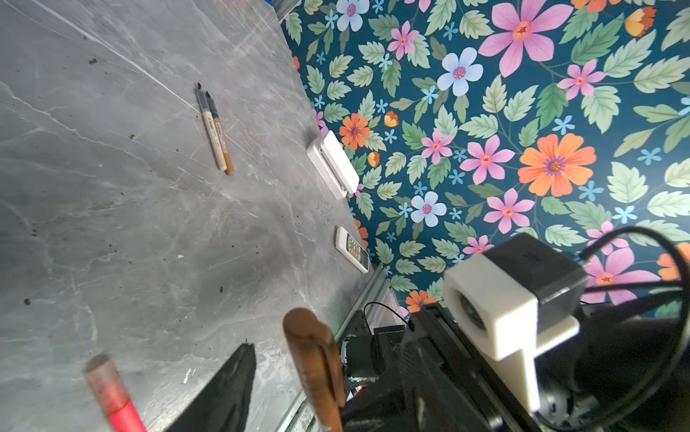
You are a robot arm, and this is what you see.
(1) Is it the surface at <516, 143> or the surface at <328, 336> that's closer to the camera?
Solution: The surface at <328, 336>
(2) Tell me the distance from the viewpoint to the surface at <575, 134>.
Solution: Around 47.1cm
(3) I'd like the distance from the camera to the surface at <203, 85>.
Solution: Around 36.4cm
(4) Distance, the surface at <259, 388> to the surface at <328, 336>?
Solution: Around 28.2cm
